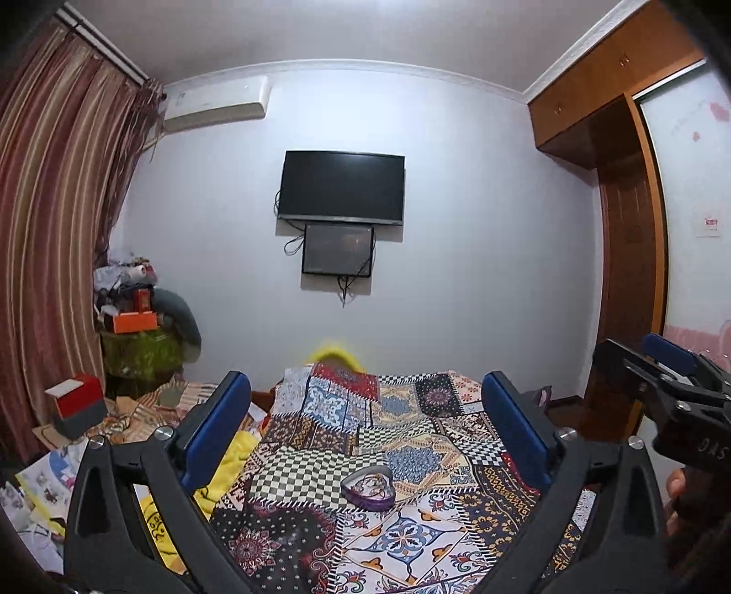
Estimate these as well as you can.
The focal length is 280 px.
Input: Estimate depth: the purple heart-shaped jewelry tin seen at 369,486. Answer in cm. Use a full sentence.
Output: The purple heart-shaped jewelry tin seen at 369,486 lies at roughly 43.1 centimeters from the camera.
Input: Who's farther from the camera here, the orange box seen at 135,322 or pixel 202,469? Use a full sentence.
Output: As for the orange box seen at 135,322 and pixel 202,469, the farther away is the orange box seen at 135,322.
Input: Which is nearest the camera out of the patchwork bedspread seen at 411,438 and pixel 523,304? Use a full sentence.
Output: Looking at the patchwork bedspread seen at 411,438 and pixel 523,304, what sits nearer the lens is the patchwork bedspread seen at 411,438.
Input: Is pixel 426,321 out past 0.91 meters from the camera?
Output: Yep
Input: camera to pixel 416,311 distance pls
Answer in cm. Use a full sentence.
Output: Pixel 416,311 has a depth from the camera of 170.6 centimeters.
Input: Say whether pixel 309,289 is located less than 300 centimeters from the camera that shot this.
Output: Yep
